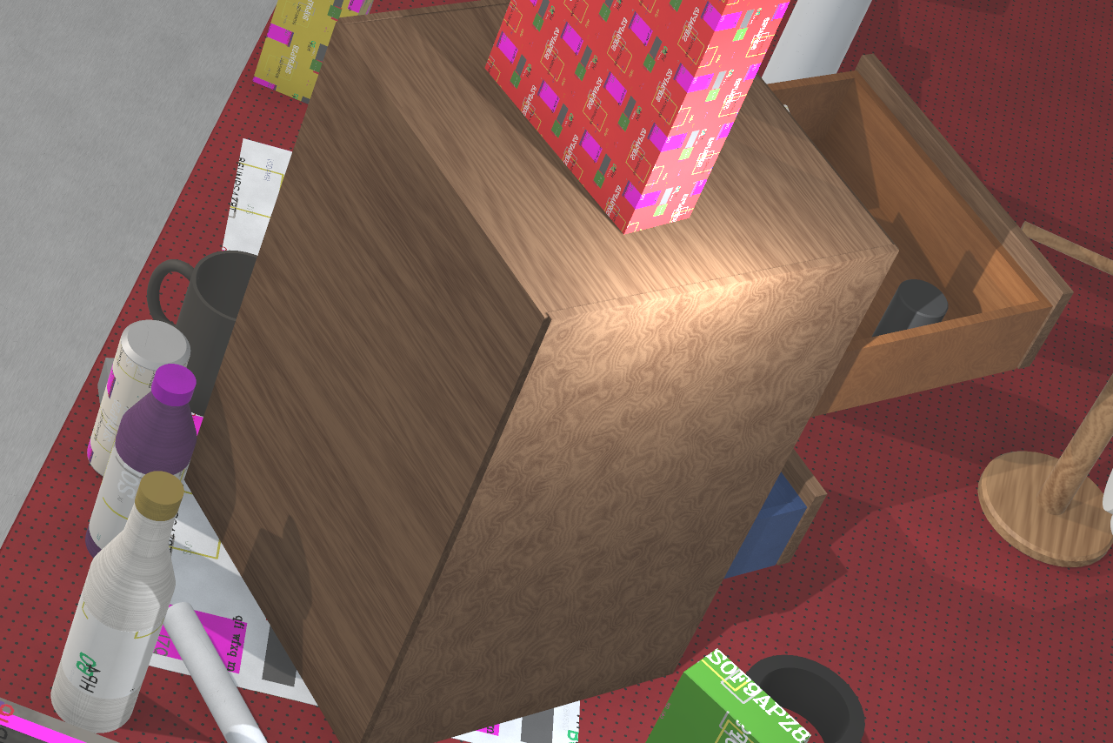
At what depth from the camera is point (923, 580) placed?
98.08 inches

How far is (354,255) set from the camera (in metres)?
2.036

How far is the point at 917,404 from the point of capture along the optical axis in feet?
8.697

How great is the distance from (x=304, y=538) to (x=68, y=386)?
4.135 feet

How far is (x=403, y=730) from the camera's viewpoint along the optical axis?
2.162 metres

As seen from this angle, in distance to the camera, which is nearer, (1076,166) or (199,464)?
(199,464)

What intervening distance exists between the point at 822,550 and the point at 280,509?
20.43 inches

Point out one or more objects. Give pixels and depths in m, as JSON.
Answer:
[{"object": "bottle", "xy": [120, 613], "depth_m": 2.022}]

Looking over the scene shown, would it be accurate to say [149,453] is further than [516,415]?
Yes

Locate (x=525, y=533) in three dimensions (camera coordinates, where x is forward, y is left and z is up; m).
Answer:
(2.041, 0.021, -0.112)

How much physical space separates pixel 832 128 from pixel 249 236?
0.513 meters

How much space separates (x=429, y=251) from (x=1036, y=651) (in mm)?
776

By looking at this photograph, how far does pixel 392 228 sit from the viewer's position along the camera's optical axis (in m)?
1.988

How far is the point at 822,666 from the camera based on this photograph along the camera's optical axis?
91.14 inches

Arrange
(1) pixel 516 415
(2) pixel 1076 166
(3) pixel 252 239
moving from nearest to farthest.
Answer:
1. (1) pixel 516 415
2. (3) pixel 252 239
3. (2) pixel 1076 166

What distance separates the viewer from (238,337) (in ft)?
7.198

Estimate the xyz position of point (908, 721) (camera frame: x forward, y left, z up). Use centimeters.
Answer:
(237.0, -28.2, -28.0)

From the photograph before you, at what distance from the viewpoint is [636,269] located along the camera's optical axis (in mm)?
1918
